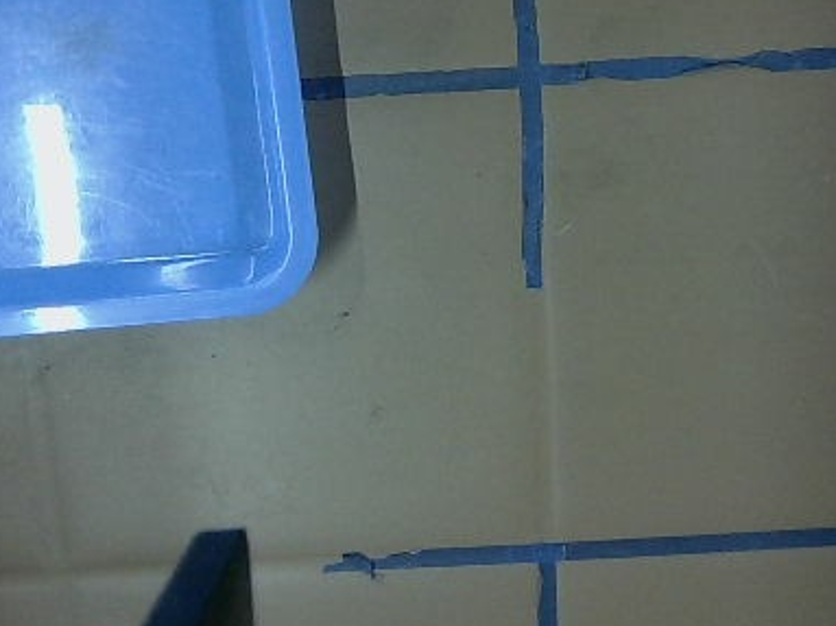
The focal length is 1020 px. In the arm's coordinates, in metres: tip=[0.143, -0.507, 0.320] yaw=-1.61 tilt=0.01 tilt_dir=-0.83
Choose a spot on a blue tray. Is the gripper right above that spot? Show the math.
Blue tray: pixel (40, 112)
Where the gripper would land: (500, 234)
Error right in the image ≈ -0.213 m
Error up in the image ≈ 0.063 m
Image right, in the arm's axes = (cos(yaw), sin(yaw)) = (cos(-1.61), sin(-1.61)) = (-0.039, -0.999)
Image up, in the arm's axes = (-sin(yaw), cos(yaw)) = (0.999, -0.039)
Move = error right × image right + error up × image up = -0.213 × (-0.039, -0.999) + 0.063 × (0.999, -0.039) = (0.071, 0.210) m
Target = tip + move = (0.143, -0.507) + (0.071, 0.210) = (0.214, -0.297) m
Distance to move = √(0.071² + 0.210²) = 0.222 m
Lined up (within 0.02 m)? 0.222 ≥ 0.02, so no
